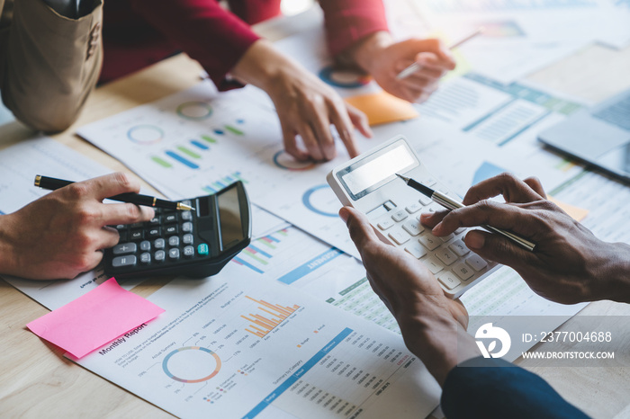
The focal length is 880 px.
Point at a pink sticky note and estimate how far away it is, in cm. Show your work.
Pixel: (94, 319)
Endpoints: (35, 334), (152, 303)
Size in pixels = sqrt((152 - 35)**2 + (334 - 303)**2) = 121 px
Physical size ~ 9.8 cm
Distance from the camera = focal length * physical size / size in pixels = 880 * 9.8 / 121 = 71.3 cm
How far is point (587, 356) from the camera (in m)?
0.717
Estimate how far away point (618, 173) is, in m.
0.920
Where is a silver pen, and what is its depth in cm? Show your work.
Pixel: (457, 204)
Endpoints: (396, 173), (533, 249)
Size in pixels = sqrt((533 - 396)**2 + (249 - 173)**2) = 157 px
Physical size ~ 13.4 cm
Distance from the camera = focal length * physical size / size in pixels = 880 * 13.4 / 157 = 75.1 cm
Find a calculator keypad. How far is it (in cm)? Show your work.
Pixel: (431, 245)
Endpoints: (388, 211), (478, 277)
Size in pixels = sqrt((478 - 388)**2 + (277 - 211)**2) = 112 px
Physical size ~ 9.4 cm
Distance from the camera = focal length * physical size / size in pixels = 880 * 9.4 / 112 = 73.9 cm
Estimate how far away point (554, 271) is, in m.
0.719
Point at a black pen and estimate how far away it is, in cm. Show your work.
Pixel: (121, 196)
Endpoints: (35, 180), (193, 209)
Size in pixels = sqrt((193 - 35)**2 + (209 - 180)**2) = 161 px
Physical size ~ 14.0 cm
Distance from the camera = focal length * physical size / size in pixels = 880 * 14.0 / 161 = 76.5 cm
